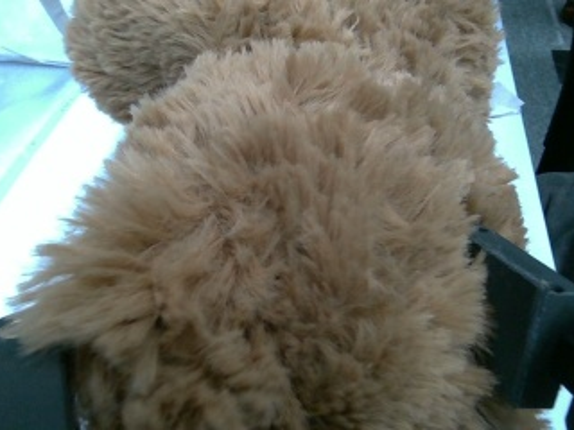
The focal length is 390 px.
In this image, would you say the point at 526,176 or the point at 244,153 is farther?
the point at 526,176

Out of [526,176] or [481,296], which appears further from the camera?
[526,176]

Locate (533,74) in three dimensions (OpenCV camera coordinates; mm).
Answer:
(736, -421, 1198)

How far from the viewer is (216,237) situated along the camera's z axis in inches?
2.68

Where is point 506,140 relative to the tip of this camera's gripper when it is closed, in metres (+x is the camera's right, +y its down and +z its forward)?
(0.125, -0.051, 0.120)

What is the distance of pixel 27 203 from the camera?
0.728 feet

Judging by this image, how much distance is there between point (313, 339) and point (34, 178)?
0.775 feet

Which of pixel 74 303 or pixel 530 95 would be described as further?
pixel 530 95

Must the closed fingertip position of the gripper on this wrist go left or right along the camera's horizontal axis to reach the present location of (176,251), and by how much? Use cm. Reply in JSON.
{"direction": "left", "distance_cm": 2.2}

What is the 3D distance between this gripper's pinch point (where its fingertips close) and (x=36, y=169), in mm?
206

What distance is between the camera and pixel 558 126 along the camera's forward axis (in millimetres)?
446

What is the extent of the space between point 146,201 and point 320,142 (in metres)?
0.03

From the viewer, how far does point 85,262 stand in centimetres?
6.4

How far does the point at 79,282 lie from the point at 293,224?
3.7 centimetres

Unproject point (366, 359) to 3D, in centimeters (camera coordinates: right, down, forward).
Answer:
(1.3, 2.4, 6.5)

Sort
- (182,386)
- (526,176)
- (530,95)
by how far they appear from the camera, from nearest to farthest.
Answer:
(182,386)
(526,176)
(530,95)

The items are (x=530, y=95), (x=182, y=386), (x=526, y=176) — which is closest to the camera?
(x=182, y=386)

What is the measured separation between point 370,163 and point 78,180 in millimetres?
211

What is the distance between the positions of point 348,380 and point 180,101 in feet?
0.21

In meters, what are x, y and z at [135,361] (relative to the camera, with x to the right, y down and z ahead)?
(-0.024, 0.023, 0.059)

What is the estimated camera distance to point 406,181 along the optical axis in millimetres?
76

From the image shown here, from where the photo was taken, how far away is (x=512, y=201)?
101 millimetres

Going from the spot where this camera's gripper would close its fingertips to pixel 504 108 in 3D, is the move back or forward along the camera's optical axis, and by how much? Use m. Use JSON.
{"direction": "forward", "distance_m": 0.134}

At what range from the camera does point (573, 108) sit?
42.1 centimetres

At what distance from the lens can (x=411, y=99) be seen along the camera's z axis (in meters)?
0.09

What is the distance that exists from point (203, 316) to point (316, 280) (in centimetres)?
2.0

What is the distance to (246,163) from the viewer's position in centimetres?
7.3
